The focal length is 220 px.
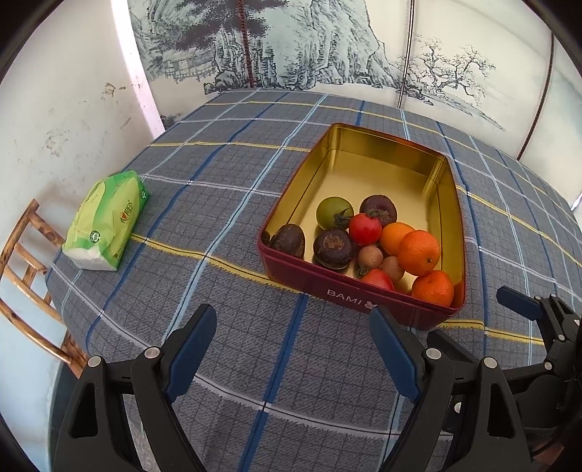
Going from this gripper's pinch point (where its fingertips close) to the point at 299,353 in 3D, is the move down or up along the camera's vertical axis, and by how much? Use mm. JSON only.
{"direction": "down", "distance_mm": 53}

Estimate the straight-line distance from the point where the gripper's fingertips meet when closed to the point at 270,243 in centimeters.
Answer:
6.8

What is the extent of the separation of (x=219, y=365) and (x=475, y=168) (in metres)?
0.525

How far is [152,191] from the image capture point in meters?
0.294

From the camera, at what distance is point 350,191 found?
26.9 cm

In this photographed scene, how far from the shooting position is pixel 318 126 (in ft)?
1.238

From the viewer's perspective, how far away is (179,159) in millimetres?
337

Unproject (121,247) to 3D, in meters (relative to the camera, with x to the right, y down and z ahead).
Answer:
(-0.212, 0.002, 0.220)

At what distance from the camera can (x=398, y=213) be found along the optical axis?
0.812 ft

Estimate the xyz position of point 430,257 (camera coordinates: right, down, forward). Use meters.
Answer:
(0.112, 0.010, 0.157)

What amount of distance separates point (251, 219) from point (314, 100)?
0.412 m

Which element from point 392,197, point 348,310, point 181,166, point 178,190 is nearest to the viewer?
point 348,310

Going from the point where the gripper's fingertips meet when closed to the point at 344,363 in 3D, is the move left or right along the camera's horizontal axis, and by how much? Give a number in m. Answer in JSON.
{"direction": "right", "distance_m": 0.043}

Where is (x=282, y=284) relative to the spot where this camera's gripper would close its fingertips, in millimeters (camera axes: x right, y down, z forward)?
(-8, 0, 70)

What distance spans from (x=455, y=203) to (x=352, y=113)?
0.335 metres

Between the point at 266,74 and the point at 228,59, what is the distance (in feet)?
0.489

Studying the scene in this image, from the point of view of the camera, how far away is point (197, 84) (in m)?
0.626

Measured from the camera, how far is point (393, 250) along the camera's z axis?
0.617 feet

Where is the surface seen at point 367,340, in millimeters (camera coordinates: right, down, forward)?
(64, 81, 170)

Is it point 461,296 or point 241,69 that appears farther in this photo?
point 241,69

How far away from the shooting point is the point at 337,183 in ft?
0.913

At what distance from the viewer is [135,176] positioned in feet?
0.808

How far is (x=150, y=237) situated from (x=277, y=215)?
0.568ft

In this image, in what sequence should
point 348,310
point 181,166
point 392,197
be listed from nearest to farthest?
point 348,310 → point 392,197 → point 181,166

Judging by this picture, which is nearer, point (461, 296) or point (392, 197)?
point (461, 296)

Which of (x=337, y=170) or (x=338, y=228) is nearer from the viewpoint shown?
(x=338, y=228)

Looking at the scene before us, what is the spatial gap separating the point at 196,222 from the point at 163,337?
13.9 cm
